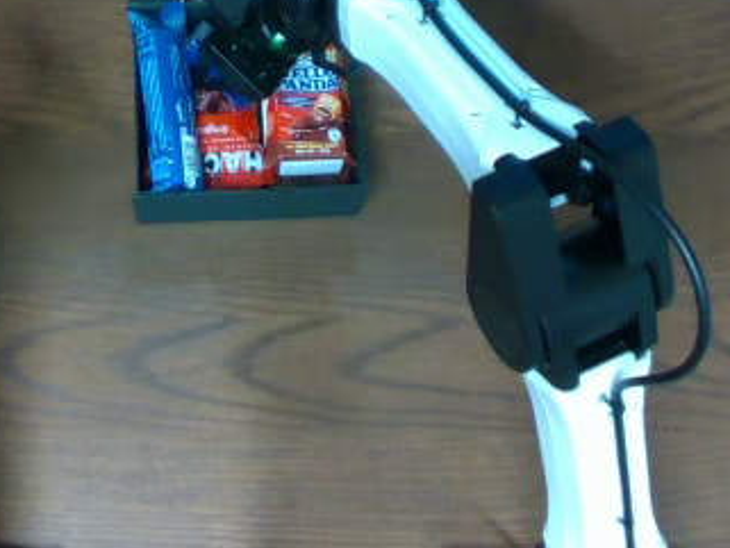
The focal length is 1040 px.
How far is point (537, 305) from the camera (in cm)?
53.2
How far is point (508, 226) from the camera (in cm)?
51.0
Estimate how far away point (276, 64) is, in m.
0.824
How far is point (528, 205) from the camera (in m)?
0.511
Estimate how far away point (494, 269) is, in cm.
54.4
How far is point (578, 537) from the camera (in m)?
0.648
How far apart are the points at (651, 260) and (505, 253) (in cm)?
8.6
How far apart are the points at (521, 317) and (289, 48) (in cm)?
32.3
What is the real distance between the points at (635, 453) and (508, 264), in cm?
17.8
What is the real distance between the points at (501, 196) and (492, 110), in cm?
6.3
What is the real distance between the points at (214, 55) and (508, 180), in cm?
33.8
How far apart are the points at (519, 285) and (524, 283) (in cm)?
0.3
